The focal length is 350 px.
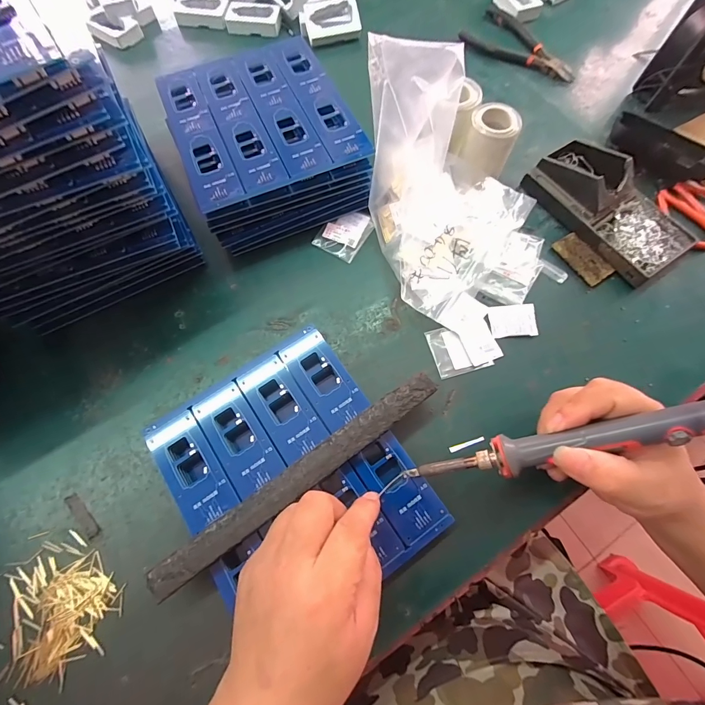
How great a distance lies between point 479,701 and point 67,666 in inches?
11.86

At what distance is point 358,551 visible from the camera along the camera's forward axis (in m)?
0.201

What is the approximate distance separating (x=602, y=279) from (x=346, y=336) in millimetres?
254

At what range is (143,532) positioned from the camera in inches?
10.83

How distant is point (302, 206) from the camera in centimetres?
34.0

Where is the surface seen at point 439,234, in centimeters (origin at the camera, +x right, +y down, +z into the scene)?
(8.4, -11.4, 33.8)

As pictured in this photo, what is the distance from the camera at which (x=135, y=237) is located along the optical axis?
11.17 inches

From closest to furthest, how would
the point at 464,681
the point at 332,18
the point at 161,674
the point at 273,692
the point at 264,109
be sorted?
1. the point at 273,692
2. the point at 161,674
3. the point at 464,681
4. the point at 264,109
5. the point at 332,18

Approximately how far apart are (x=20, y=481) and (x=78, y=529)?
0.066m

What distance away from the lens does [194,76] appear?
35.7cm

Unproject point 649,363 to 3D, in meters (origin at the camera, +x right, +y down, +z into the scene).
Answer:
(0.270, 0.010, 0.319)

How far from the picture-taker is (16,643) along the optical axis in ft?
0.825

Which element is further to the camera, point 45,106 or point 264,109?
point 264,109

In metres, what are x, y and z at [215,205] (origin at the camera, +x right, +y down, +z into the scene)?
(-0.116, -0.125, 0.297)

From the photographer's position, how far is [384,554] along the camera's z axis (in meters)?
0.251

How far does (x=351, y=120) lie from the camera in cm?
33.0

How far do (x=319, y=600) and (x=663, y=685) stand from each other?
124.4 centimetres

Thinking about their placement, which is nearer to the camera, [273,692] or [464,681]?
[273,692]

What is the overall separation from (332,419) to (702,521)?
0.258 metres

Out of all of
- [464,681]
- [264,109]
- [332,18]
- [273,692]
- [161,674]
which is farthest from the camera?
[332,18]

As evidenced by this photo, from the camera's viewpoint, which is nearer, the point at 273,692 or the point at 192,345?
the point at 273,692

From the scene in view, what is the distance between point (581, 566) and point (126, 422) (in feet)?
3.803

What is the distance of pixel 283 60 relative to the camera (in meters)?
0.363
